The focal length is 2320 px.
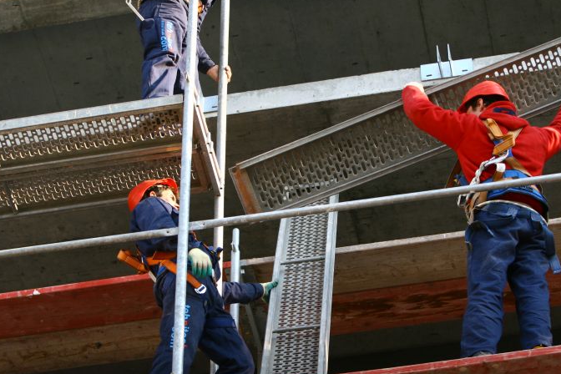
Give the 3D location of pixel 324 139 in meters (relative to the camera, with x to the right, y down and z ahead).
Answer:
(0.32, -0.35, 17.09)

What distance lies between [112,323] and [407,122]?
263 cm

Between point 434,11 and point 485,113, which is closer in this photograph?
point 485,113

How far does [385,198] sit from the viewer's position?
12.6 metres

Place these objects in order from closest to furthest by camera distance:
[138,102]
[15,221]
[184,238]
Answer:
1. [184,238]
2. [138,102]
3. [15,221]

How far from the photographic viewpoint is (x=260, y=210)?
1687 centimetres

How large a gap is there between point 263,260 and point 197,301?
8.68 feet

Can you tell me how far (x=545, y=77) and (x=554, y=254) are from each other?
3.56 meters

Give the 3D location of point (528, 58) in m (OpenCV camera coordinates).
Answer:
(1.81, -0.94, 16.88)

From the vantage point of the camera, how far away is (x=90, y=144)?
53.4 ft

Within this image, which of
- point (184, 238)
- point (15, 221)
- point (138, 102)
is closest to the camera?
point (184, 238)

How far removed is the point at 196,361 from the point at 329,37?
429 centimetres

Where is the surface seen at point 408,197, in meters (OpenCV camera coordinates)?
(0.69, 0.06, 12.52)

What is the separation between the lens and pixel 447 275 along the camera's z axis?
16.9 meters

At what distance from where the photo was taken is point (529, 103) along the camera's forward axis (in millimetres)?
17103

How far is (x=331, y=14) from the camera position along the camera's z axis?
23292mm

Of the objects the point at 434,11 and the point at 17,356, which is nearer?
the point at 17,356

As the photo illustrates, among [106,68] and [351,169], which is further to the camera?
[106,68]

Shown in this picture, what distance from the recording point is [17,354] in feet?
58.9

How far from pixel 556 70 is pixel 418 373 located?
6.09m

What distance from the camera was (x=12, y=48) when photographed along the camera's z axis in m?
23.5

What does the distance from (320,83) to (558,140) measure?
4309 mm

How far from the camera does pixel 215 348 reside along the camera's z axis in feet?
45.3
